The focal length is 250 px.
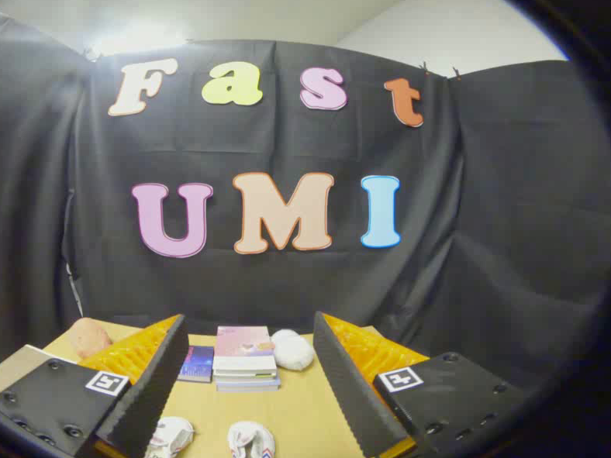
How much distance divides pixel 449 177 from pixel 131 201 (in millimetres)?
1365

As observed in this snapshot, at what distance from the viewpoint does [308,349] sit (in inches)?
24.81

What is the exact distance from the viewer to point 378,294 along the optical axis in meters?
0.98

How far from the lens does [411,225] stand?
1008mm

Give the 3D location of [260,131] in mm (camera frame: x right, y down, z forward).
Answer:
(-152, -413, 864)

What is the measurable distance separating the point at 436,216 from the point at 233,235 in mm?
864

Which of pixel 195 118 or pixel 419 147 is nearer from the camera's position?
pixel 195 118

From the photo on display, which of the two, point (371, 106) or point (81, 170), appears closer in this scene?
point (81, 170)

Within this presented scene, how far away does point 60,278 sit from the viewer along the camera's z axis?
65.3 centimetres

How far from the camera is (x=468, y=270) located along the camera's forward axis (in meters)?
0.94

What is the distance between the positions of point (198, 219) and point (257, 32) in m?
1.05

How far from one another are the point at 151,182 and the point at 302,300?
0.77 meters

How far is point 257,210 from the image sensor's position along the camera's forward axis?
2.901 ft

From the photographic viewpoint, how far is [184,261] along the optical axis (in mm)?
848

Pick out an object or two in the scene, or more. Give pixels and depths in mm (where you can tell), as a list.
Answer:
- counter (296,413)
- flat beige board (14,370)
- darker book (196,364): 563 mm

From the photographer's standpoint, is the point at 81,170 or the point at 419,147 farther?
the point at 419,147

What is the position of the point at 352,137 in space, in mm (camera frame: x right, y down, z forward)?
(199, -409, 944)

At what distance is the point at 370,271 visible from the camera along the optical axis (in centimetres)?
99.6
